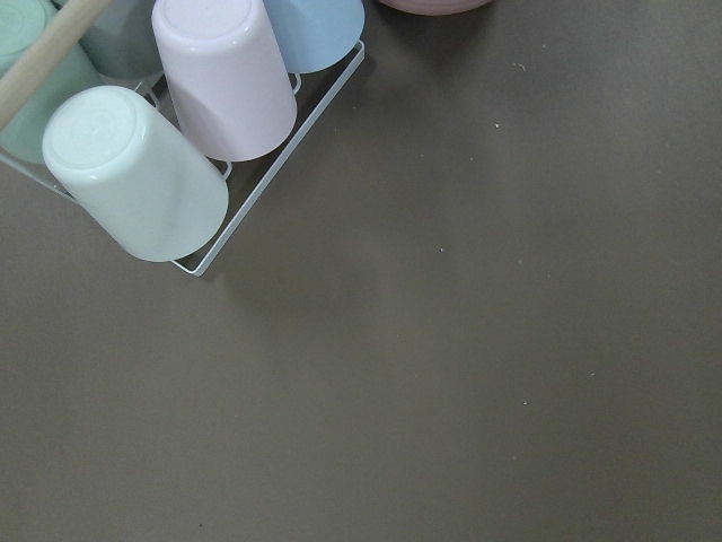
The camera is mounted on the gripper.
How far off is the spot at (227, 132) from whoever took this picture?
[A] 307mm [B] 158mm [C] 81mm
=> A
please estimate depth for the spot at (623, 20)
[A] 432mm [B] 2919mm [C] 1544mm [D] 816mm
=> A
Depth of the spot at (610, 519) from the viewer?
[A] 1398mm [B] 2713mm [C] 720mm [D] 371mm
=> D
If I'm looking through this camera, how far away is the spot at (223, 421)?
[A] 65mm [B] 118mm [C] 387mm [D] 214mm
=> C
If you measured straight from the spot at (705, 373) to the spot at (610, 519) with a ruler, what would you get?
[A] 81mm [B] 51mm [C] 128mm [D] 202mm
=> C
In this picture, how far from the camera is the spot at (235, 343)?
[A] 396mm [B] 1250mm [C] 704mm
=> A
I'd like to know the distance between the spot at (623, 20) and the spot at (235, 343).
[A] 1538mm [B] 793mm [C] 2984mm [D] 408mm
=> D
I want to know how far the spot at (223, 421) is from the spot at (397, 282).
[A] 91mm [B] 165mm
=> B
